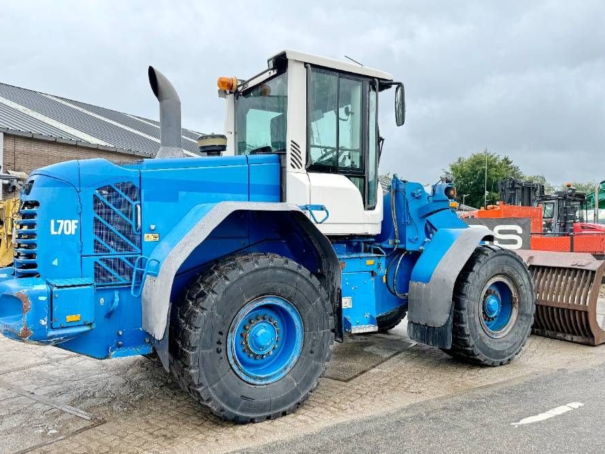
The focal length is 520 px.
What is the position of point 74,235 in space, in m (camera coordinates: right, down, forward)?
(-1.58, 0.06, 3.62)

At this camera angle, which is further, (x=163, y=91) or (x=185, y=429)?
(x=163, y=91)

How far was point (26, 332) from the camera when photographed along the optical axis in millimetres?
3342

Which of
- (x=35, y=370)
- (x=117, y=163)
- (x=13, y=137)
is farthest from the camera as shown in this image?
(x=13, y=137)

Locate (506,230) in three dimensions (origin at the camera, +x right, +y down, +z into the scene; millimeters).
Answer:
(4506, 83, 11661)

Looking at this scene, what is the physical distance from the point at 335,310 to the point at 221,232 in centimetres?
123

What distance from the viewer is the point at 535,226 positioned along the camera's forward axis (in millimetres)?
14844

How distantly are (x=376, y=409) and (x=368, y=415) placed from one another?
0.16 m

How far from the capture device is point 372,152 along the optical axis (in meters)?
5.11

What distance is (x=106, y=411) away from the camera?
164 inches

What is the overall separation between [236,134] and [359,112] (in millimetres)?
1304

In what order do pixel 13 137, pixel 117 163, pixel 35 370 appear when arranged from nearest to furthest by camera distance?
pixel 117 163
pixel 35 370
pixel 13 137

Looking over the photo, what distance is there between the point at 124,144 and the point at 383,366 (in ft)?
55.7

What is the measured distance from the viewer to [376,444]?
3.51 metres

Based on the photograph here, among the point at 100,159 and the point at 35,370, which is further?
the point at 35,370

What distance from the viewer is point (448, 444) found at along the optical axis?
352cm

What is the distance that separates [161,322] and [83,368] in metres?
2.47

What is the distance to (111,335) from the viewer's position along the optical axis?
12.3 ft

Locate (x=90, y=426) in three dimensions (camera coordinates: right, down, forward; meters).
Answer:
(-1.57, 1.48, 3.85)

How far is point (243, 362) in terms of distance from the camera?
12.8 ft

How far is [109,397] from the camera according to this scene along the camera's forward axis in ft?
14.7

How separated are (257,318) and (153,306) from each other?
81 cm

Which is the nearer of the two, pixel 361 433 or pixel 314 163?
pixel 361 433
